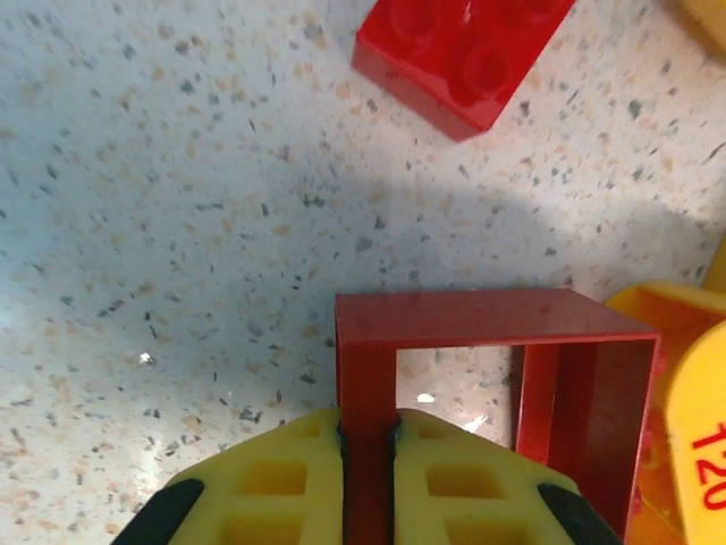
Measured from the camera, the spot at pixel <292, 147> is 10.2 cm away.
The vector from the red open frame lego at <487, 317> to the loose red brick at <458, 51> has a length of 5.2 cm.
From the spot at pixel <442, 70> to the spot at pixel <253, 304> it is 6.7 cm.
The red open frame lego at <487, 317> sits 8.9 cm from the camera.
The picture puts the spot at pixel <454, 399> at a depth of 11.6 cm.
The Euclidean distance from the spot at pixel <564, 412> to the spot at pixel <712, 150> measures 7.6 cm.
